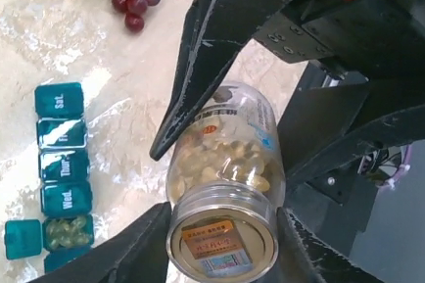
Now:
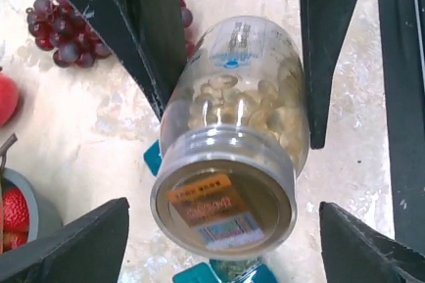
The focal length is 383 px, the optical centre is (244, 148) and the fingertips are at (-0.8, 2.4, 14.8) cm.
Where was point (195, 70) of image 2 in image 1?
[233, 124]
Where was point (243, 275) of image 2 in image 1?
[68, 250]
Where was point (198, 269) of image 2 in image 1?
[30, 224]
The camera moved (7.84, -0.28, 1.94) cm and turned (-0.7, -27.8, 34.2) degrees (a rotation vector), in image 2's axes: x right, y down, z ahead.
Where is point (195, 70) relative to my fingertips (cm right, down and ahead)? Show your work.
Same point in image 1: (233, 124)
Lens distortion: small
With the camera's turn undone = (233, 124) rotated by (0.7, 27.8, -34.2) degrees = (404, 70)
Shift in x = 404 - 195 = 209 px
Pixels from centre = 404 - 244 = 160 px
Depth = (focal length × move right - pixels from centre × move ahead) / shift = (383 × 7.84 - 160 × 1.94) / 209 = (3002.72 - 310.4) / 209 = 2692.32 / 209 = 12.9 cm
Right of the camera = (x - centre x) × depth / focal length = (195 - 244) × 12.9 / 383 = -1.7 cm
Down from the camera = (y - centre y) × depth / focal length = (70 - 148) × 12.9 / 383 = -2.6 cm
Offset = (right, down, depth) - fingertips = (-1.7, -2.6, 12.9) - (-0.8, 2.4, 14.8) = (-0.9, -5.0, -1.9) cm
Between the fingers? no
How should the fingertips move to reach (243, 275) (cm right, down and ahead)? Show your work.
Same point in image 1: (68, 250)
Lens distortion: small
With the camera's turn undone = (68, 250) rotated by (0.7, 27.8, -34.2) degrees = (334, 264)
Shift in x = 334 - 243 = 91 px
Pixels from centre = 334 - 244 = 90 px
Depth = (focal length × move right - pixels from centre × move ahead) / shift = (383 × 7.84 - 90 × 1.94) / 91 = (3002.72 - 174.6) / 91 = 2828.12 / 91 = 31.1 cm
Right of the camera = (x - centre x) × depth / focal length = (243 - 244) × 31.1 / 383 = -0.1 cm
Down from the camera = (y - centre y) × depth / focal length = (275 - 148) × 31.1 / 383 = 10.3 cm
Offset = (right, down, depth) - fingertips = (-0.1, 10.3, 31.1) - (-0.8, 2.4, 14.8) = (0.7, 7.9, 16.3) cm
Between the fingers? no
